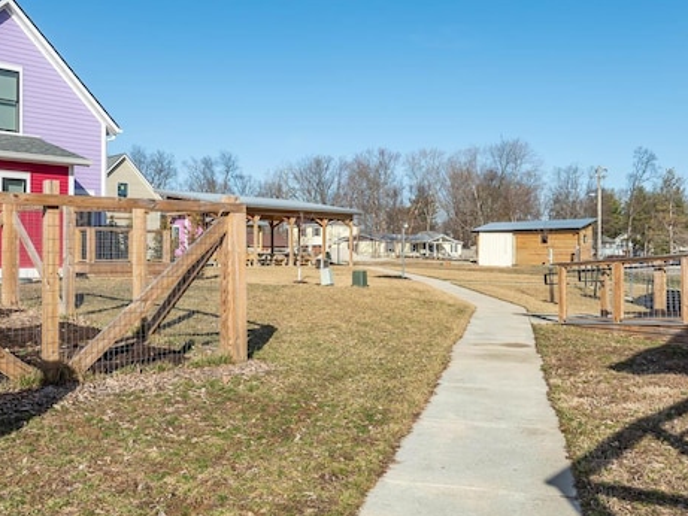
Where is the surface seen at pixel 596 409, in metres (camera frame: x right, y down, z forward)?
(2.33, 1.40, 5.97)

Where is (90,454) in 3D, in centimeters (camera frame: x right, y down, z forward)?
(-165, 127, 427)

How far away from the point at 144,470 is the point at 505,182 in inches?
3027

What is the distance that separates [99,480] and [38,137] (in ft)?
53.8

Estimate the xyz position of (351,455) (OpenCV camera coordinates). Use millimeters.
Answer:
(53, 1365, 4504)

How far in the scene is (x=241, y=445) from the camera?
15.1 feet

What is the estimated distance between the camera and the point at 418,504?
3.71 metres

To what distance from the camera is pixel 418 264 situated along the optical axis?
157 feet

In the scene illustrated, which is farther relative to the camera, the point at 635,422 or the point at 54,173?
the point at 54,173

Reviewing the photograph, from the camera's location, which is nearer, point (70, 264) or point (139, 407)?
point (139, 407)

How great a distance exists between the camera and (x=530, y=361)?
8.71 metres

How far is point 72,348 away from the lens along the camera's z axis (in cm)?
715

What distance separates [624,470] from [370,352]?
463 centimetres

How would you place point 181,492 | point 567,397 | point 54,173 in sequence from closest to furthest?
point 181,492 → point 567,397 → point 54,173

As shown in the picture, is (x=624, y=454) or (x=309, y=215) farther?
(x=309, y=215)

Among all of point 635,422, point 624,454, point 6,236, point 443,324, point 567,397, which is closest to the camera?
point 624,454

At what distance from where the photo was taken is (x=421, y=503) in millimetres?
3728

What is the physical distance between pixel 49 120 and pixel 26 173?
2.70m

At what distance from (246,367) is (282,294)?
8.45 metres

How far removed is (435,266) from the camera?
1806 inches

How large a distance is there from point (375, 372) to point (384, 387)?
2.38ft

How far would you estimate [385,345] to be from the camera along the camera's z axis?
9.38m

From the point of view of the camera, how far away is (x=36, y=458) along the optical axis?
4122 mm
